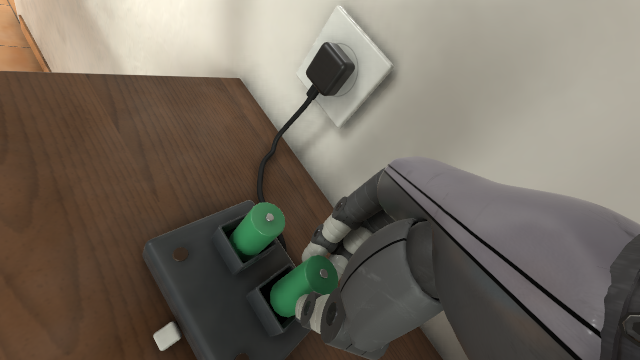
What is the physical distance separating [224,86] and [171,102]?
0.082 meters

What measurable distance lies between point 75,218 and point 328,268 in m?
0.176

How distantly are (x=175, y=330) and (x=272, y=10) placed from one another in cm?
33.2

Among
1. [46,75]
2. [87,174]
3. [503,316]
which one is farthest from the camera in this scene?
[46,75]

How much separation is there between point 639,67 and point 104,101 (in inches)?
15.62

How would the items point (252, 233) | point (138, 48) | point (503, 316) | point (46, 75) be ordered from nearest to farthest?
point (503, 316), point (252, 233), point (46, 75), point (138, 48)

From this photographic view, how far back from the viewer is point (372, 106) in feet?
0.868

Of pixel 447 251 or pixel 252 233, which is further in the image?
pixel 252 233

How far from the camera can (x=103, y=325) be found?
15.6 cm

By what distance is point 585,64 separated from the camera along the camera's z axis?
0.168 metres

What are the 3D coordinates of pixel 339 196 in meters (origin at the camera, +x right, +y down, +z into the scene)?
(0.024, 0.021, 0.323)

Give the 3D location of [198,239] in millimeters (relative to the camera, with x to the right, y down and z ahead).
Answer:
(-89, 44, 190)

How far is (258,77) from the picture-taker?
0.353m

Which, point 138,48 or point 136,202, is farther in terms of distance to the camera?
point 138,48

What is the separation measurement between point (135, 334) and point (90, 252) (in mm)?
62

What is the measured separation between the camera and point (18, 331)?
0.451 feet

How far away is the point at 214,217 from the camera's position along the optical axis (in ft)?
0.677

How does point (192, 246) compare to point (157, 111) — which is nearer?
point (192, 246)

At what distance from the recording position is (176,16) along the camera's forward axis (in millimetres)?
431

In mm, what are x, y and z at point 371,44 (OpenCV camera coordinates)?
(47, -124, 237)

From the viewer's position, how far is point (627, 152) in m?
0.167

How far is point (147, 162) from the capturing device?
8.93 inches

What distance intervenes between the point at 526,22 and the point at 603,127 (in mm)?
87
